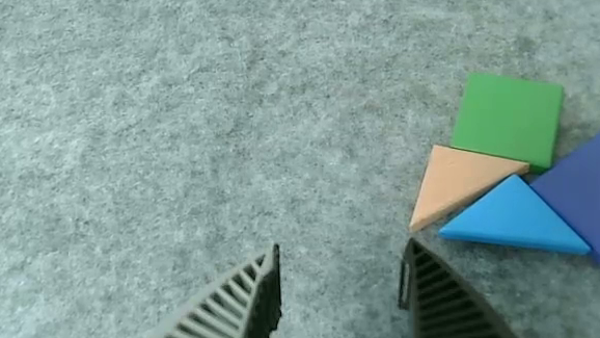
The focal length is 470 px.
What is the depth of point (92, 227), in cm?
19.7
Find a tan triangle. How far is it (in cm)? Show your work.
Pixel: (459, 183)
Edge pixels: (440, 145), (471, 201)
Size in the image = √((471 − 440)² + (201 − 145)²) = 64 px
Actual size ≈ 2.2 cm
Depth = focal length × actual size / size in the image = 470 × 2.2 / 64 = 16.2 cm
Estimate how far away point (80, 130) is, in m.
0.219
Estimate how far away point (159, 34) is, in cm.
23.3
